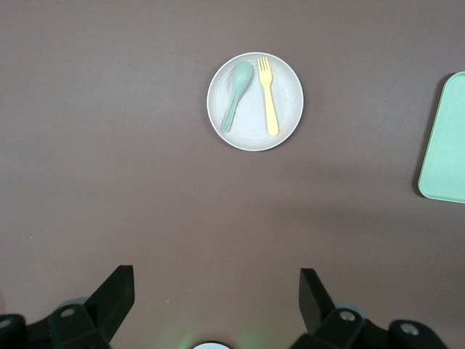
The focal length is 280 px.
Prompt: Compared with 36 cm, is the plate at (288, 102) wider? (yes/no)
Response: No

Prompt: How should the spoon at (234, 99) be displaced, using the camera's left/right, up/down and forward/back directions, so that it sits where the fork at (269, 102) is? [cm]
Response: right: 7.3; down: 0.7; back: 0.3

